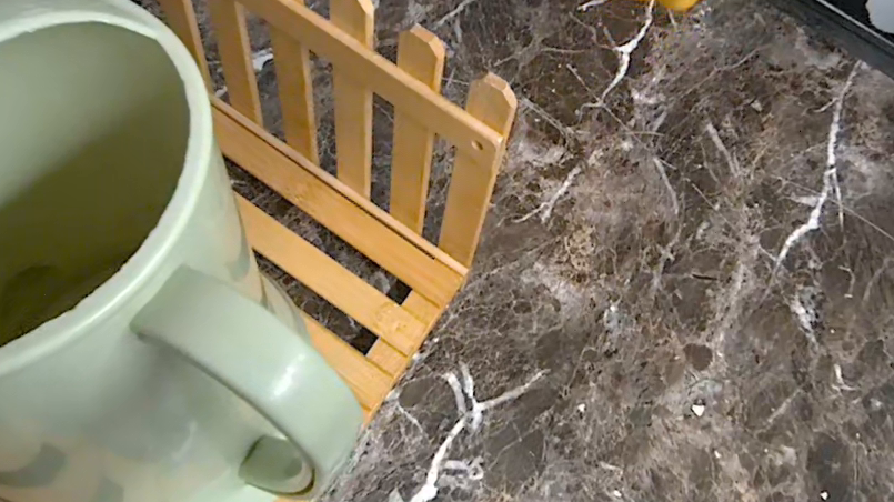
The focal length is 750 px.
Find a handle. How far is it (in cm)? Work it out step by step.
Pixel: (197, 319)
Opposite edges: (176, 271), (327, 476)
Span in the image = sqrt((327 - 176)^2 + (476 - 271)^2) = 255 px
Actual span ≈ 6.2 cm
Distance = focal length * actual span / span in the image = 750 * 6.2 / 255 = 18.2 cm
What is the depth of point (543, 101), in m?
0.52
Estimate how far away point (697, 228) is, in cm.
48.5
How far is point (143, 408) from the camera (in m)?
0.21
